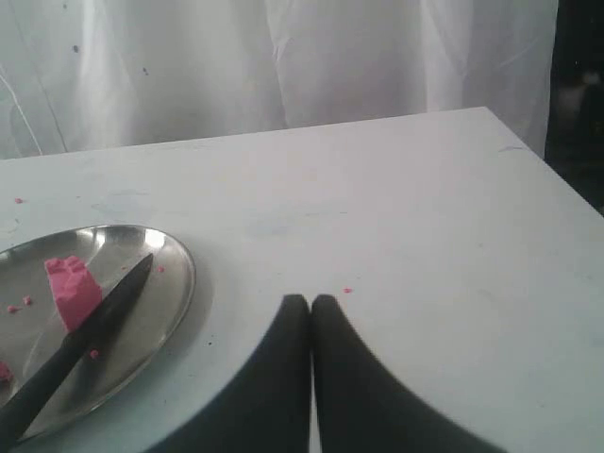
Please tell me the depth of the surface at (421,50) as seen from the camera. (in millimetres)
about 737 mm
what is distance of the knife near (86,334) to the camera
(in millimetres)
about 365 mm
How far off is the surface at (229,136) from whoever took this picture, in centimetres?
about 76.3 cm
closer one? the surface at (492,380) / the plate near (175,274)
the surface at (492,380)
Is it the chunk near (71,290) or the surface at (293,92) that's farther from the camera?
the surface at (293,92)
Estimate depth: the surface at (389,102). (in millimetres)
about 782 mm
